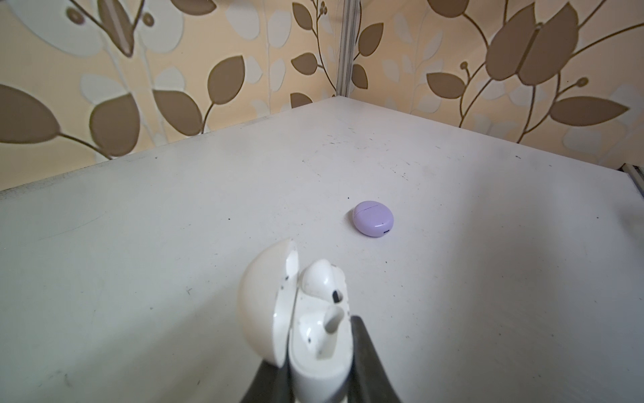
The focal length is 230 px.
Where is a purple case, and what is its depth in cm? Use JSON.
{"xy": [372, 214], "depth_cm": 26.9}
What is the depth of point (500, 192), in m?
0.356
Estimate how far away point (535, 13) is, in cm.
47.8
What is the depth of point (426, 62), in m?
0.638
